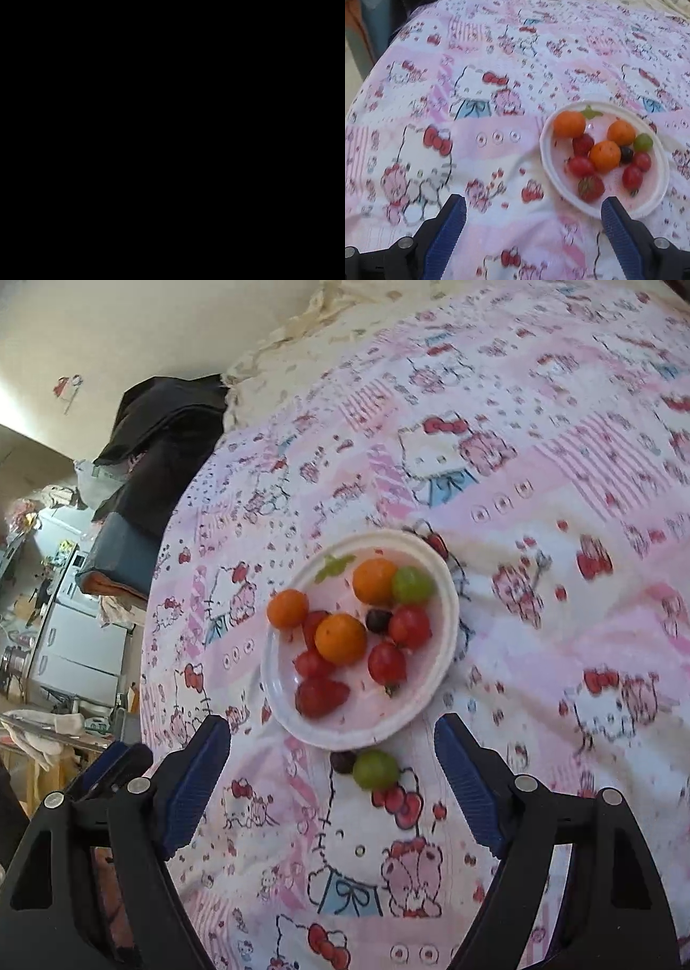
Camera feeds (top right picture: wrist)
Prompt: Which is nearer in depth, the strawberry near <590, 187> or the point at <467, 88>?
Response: The strawberry near <590, 187>.

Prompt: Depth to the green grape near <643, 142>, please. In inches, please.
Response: ~11.4 inches.

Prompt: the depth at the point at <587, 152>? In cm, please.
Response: ~28.5 centimeters.

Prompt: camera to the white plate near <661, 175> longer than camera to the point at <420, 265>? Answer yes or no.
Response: Yes.

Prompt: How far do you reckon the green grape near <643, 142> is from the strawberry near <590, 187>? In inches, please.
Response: ~4.9 inches.

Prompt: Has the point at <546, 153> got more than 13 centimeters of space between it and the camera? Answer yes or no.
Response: Yes.

